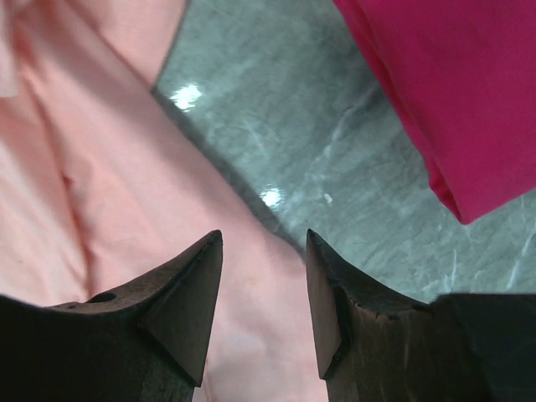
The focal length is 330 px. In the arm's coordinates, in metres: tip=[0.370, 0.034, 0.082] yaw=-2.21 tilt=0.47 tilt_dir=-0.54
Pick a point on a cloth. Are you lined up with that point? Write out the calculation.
Cloth: pixel (453, 62)
Where the gripper would land: (272, 185)
Error right in the image ≈ 0.082 m
Error up in the image ≈ 0.074 m
Image right, in the arm's axes = (cos(yaw), sin(yaw)) = (cos(-2.21), sin(-2.21)) = (-0.597, -0.803)
Image up, in the arm's axes = (-sin(yaw), cos(yaw)) = (0.803, -0.597)
Move = error right · image right + error up · image up = 0.082 · (-0.597, -0.803) + 0.074 · (0.803, -0.597) = (0.010, -0.110) m
Target = tip + move = (0.370, 0.034) + (0.010, -0.110) = (0.380, -0.076) m
Length of the move = √(0.010² + (-0.110)²) = 0.110 m
Lined up (within 0.02 m)? 0.110 ≥ 0.02, so no
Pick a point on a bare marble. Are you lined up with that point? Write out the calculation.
Bare marble: pixel (266, 83)
Where the gripper would land: (272, 185)
Error right in the image ≈ -0.002 m
Error up in the image ≈ 0.062 m
Image right, in the arm's axes = (cos(yaw), sin(yaw)) = (cos(-2.21), sin(-2.21)) = (-0.597, -0.803)
Image up, in the arm's axes = (-sin(yaw), cos(yaw)) = (0.803, -0.597)
Move = error right · image right + error up · image up = -0.002 · (-0.597, -0.803) + 0.062 · (0.803, -0.597) = (0.051, -0.035) m
Target = tip + move = (0.370, 0.034) + (0.051, -0.035) = (0.421, -0.001) m
Length of the move = √(0.051² + (-0.035)²) = 0.062 m
Lined up (within 0.02 m)? 0.062 ≥ 0.02, so no
